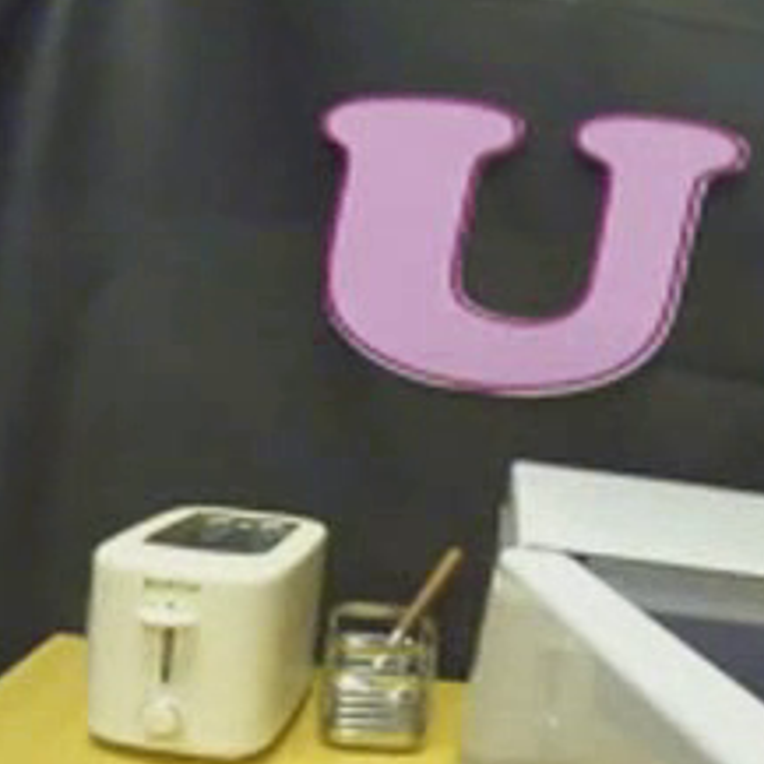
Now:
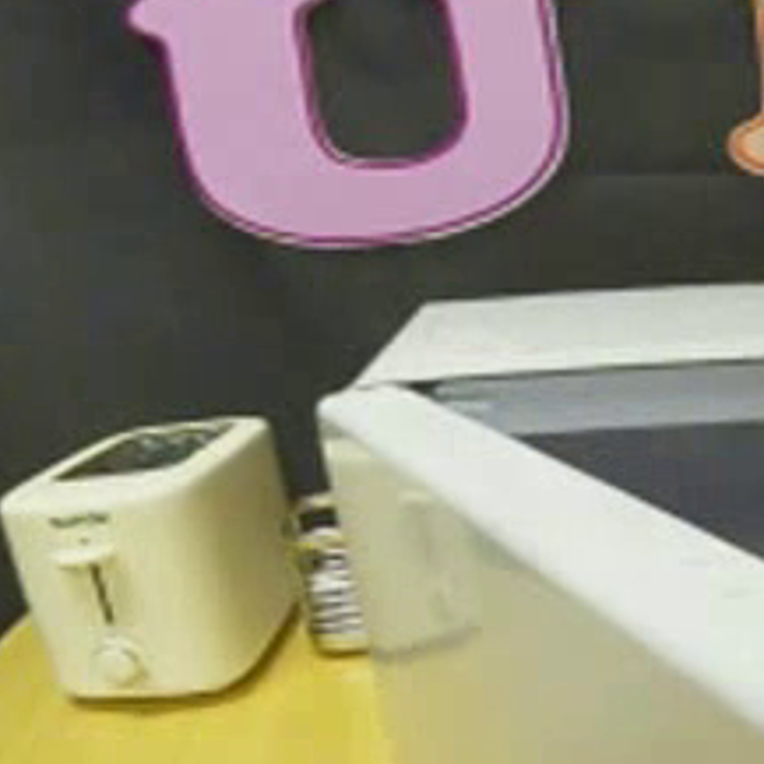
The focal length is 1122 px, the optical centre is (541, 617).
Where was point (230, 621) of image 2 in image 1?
[267, 700]
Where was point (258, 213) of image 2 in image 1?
[375, 335]
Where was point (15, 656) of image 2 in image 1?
[36, 688]
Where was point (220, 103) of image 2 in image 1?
[377, 225]
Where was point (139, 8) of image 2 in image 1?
[337, 114]
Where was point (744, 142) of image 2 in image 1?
out of view
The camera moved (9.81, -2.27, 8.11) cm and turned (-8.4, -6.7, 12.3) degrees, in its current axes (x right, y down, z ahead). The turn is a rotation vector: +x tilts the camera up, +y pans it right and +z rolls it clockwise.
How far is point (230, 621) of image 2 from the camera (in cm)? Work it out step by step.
In image 1: (267, 700)
Lens distortion: too large to triangulate
Depth ~ 63.7 cm
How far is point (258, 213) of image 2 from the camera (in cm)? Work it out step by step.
In image 1: (375, 335)
Lens distortion: too large to triangulate
Depth ~ 69.2 cm
